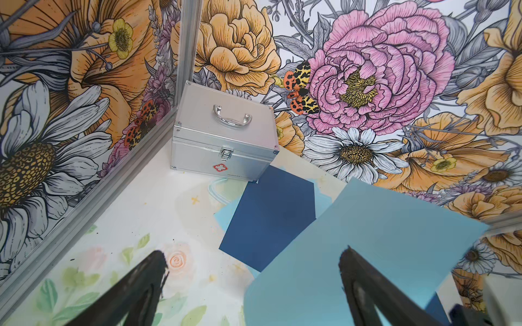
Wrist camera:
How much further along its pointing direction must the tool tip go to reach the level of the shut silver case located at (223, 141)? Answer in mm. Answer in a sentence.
The axial distance from the jaws to the shut silver case located at (223, 141) is 327 mm.

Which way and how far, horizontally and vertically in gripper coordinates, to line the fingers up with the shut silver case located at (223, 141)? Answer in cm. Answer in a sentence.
To center the shut silver case located at (223, 141) on the tool axis, the gripper moves 7.3 cm left and 7.1 cm down.

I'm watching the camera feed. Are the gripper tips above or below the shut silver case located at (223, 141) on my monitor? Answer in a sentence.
The gripper tips appear below the shut silver case located at (223, 141) in the frame.

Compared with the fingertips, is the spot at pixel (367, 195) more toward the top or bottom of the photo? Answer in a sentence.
The spot at pixel (367, 195) is closer to the top edge than the fingertips.

